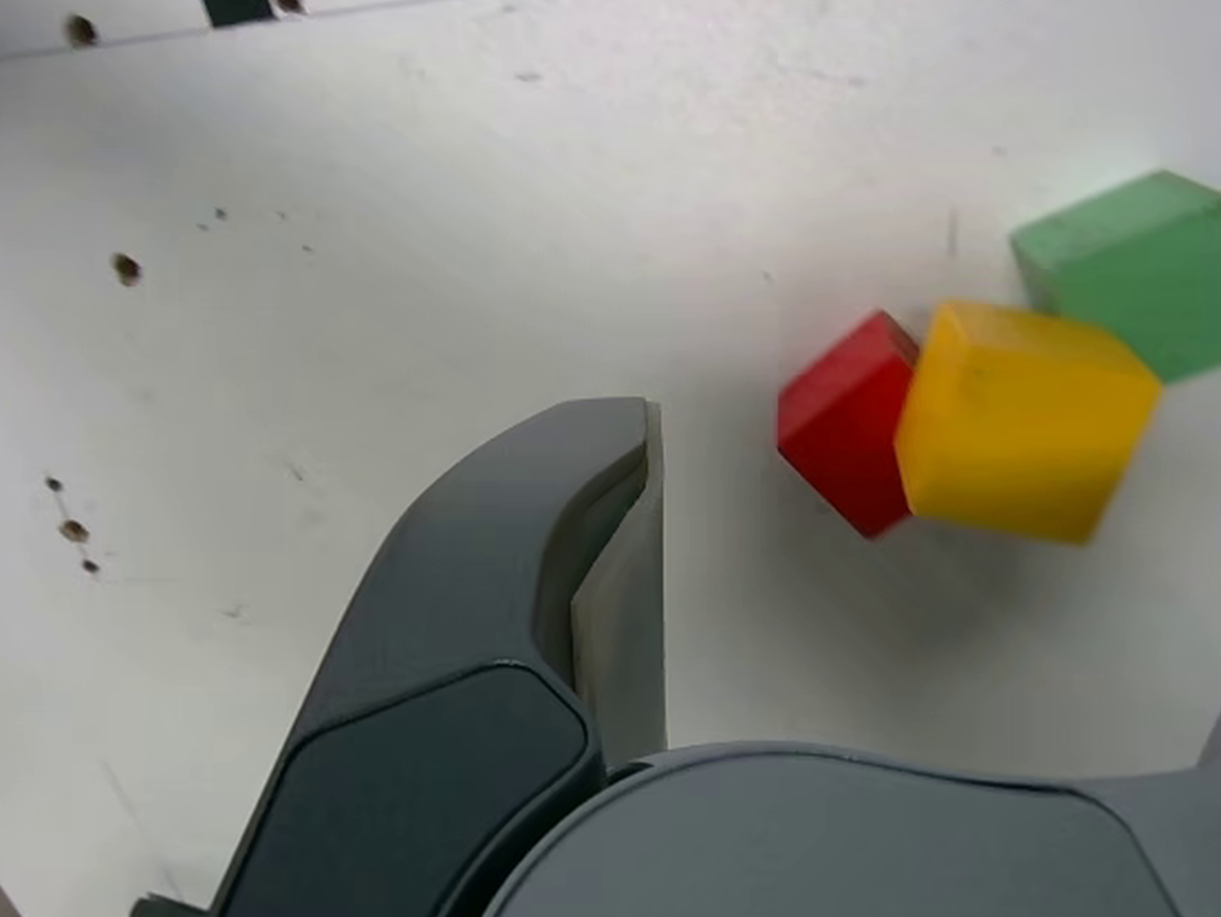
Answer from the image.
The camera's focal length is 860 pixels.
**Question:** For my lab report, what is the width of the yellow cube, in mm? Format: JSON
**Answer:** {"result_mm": 50}

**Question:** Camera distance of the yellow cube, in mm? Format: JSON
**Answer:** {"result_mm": 184}

